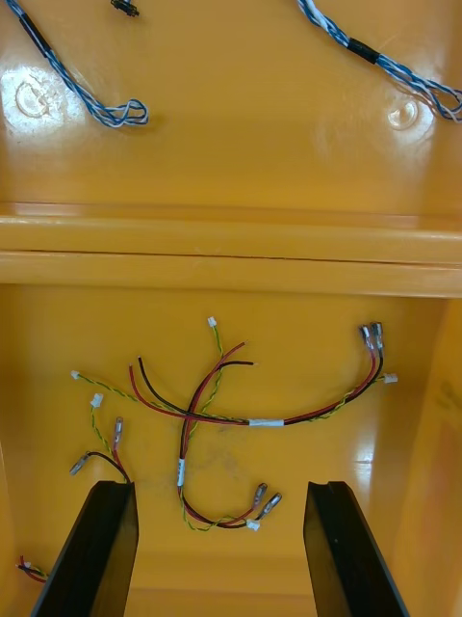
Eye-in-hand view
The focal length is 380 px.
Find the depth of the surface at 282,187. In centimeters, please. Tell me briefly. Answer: Somewhere near 22.2 centimetres.
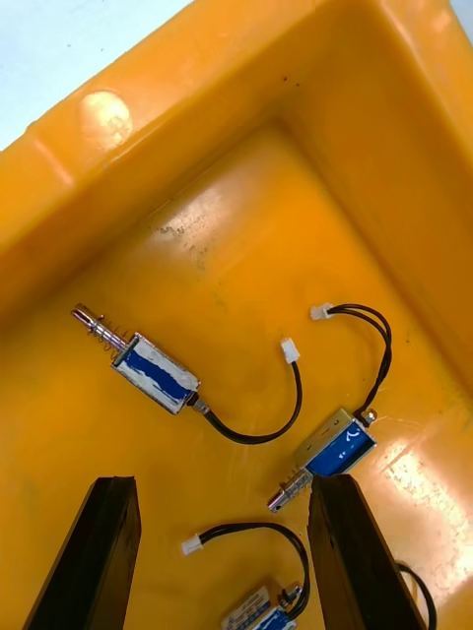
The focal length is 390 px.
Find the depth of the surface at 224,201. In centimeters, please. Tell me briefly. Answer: Somewhere near 15.1 centimetres.
